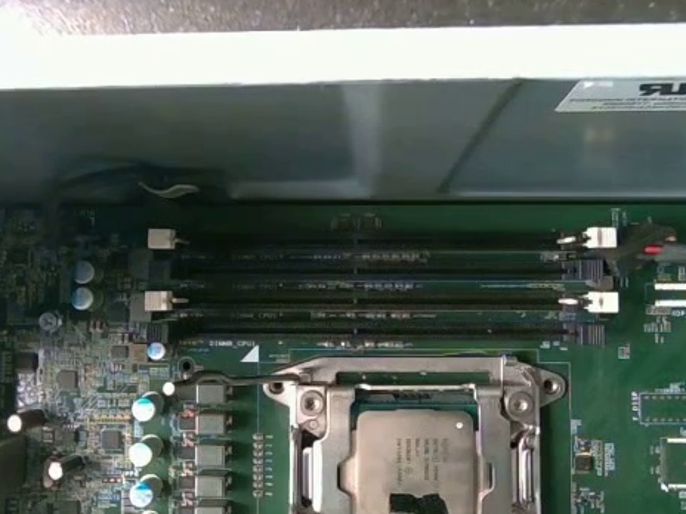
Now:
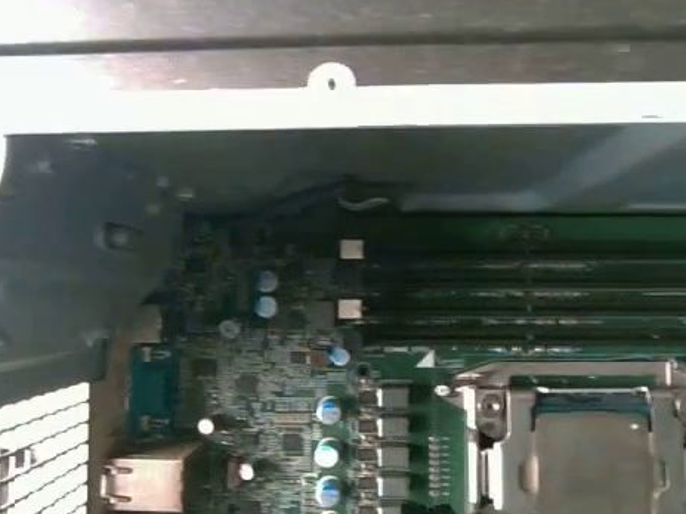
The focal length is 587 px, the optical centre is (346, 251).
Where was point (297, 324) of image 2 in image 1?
[121, 316]
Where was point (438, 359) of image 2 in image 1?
[264, 354]
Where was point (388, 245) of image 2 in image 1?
[213, 235]
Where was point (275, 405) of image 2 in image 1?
[97, 401]
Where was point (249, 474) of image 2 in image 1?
[57, 473]
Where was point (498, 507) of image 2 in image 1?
[317, 508]
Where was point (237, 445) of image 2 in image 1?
[56, 442]
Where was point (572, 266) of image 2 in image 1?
[404, 257]
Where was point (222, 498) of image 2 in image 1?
[41, 497]
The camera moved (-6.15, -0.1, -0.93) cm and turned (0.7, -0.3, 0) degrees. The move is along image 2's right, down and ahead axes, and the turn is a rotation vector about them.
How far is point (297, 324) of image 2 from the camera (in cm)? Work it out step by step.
Same point in image 1: (121, 316)
Lens distortion: small
With the camera's turn undone = (121, 316) rotated by (-0.7, 0.3, 0) degrees = (124, 323)
Shift in x = 124 − 297 = -173 px
Pixels from centre = 124 − 346 = -222 px
Depth = (focal length × move right − pixels from centre × move ahead) / shift = (587 × (-6.15) − (-222) × (-0.93)) / (-173) = (-3610.05 − 206.46) / (-173) = -3816.51 / (-173) = 22.1 cm
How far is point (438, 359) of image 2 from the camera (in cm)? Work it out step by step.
Same point in image 1: (264, 354)
Lens distortion: small
With the camera's turn undone = (264, 354) rotated by (-0.7, 0.3, 0) degrees = (267, 361)
Shift in x = 267 − 438 = -171 px
Pixels from centre = 267 − 346 = -79 px
Depth = (focal length × move right − pixels from centre × move ahead) / shift = (587 × (-6.15) − (-79) × (-0.93)) / (-171) = (-3610.05 − 73.47) / (-171) = -3683.52 / (-171) = 21.5 cm
